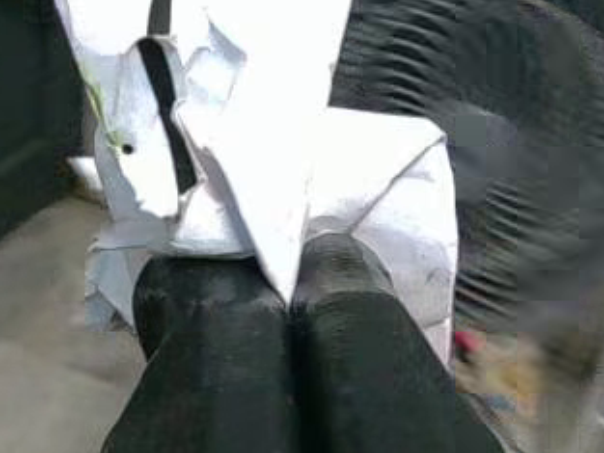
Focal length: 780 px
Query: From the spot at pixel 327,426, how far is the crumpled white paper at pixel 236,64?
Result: Estimated: 4.2 centimetres.
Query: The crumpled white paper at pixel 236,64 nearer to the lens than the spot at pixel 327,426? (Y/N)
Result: N
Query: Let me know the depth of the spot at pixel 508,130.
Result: Looks like 49.6 centimetres.
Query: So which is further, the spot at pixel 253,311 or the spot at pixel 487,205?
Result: The spot at pixel 487,205, I'd say.
